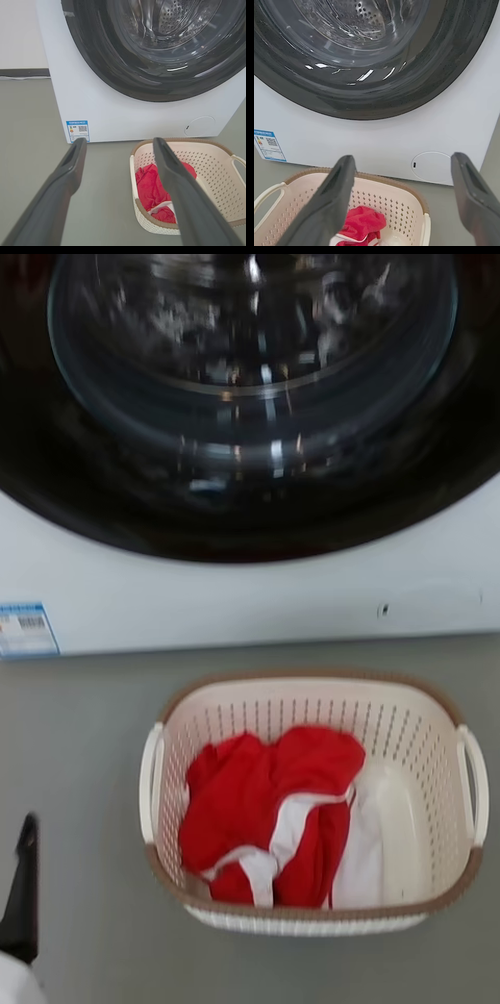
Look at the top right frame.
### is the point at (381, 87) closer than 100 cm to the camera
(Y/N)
Y

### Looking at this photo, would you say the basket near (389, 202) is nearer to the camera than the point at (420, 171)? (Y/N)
Y

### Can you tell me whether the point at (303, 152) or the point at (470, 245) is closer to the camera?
the point at (470, 245)

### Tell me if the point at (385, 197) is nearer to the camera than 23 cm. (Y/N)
N

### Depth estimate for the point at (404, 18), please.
approx. 39.1 cm

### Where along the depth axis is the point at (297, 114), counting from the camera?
approx. 55.5 cm

